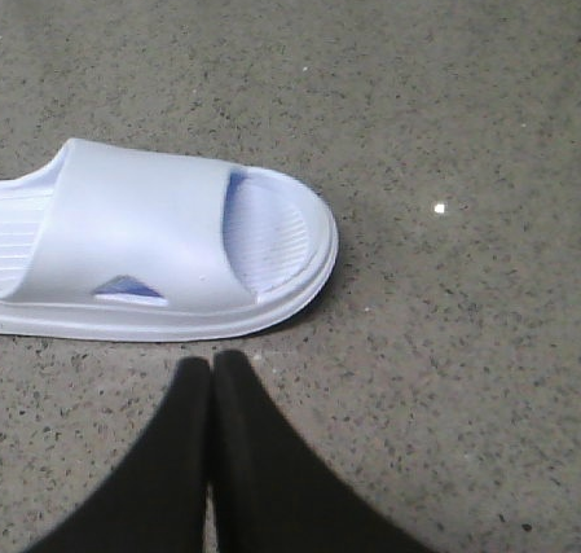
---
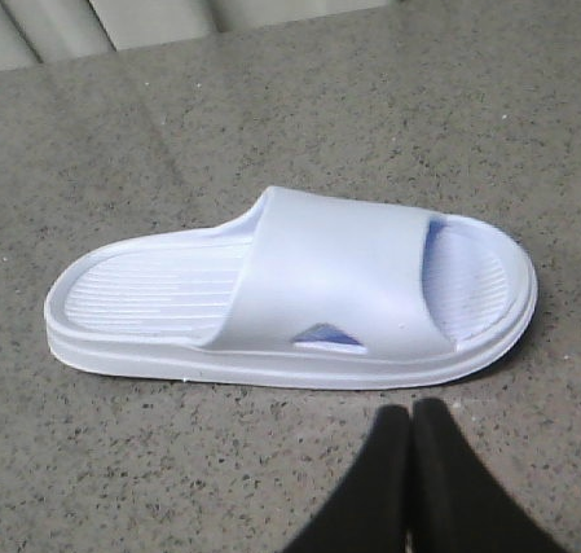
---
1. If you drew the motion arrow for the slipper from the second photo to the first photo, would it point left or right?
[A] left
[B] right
A
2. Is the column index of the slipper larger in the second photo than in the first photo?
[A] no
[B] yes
B
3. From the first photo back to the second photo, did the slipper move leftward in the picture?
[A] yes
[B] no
B
